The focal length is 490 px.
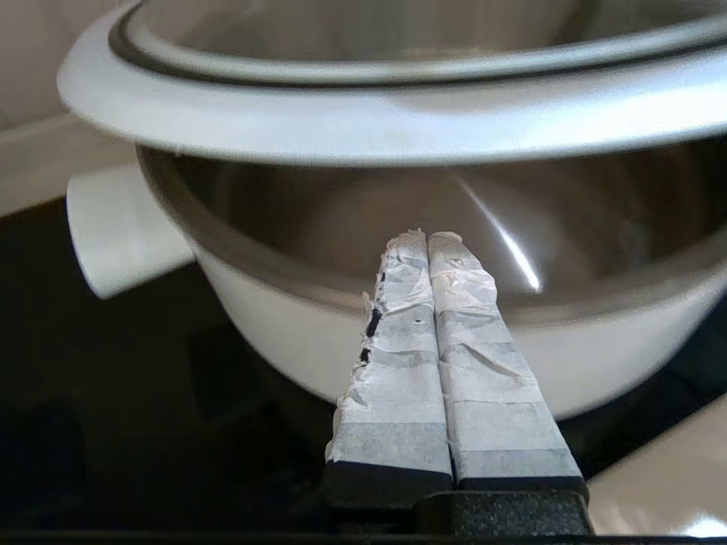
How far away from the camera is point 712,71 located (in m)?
0.11

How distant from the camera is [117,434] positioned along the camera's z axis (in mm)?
263

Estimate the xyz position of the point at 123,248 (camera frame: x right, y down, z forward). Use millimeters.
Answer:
(-107, -11, 225)

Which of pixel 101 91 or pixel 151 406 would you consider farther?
pixel 151 406

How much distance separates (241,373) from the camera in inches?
10.97

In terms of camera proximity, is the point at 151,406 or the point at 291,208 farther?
the point at 291,208

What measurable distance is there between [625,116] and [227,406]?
23.3 cm

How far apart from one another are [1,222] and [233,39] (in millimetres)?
231

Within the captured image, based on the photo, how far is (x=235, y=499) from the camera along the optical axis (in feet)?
0.77

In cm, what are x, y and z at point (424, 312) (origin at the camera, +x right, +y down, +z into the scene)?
(1.3, 0.9, 10.5)

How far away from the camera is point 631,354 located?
0.703 ft

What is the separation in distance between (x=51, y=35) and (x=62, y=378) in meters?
0.27

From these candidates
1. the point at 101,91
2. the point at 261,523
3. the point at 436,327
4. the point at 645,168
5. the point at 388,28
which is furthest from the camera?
the point at 388,28

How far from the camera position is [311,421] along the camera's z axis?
0.846ft

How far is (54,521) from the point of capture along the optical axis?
23.8 cm

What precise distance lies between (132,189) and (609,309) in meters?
0.21

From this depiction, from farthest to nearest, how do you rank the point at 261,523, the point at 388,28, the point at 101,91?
the point at 388,28 → the point at 261,523 → the point at 101,91

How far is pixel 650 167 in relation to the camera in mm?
293

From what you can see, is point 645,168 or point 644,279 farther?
point 645,168

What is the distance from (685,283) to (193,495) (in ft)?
0.76

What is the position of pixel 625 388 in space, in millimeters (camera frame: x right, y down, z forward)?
(144, 64, 263)

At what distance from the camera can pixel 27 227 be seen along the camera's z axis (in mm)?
381
